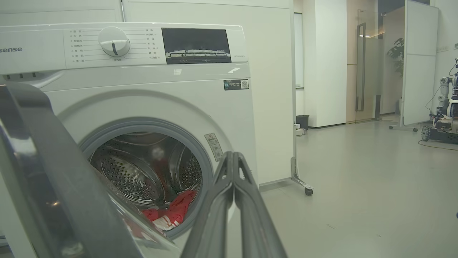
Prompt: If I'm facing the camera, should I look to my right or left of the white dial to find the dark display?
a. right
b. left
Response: b. left

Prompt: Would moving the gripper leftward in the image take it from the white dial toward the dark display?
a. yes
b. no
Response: b. no

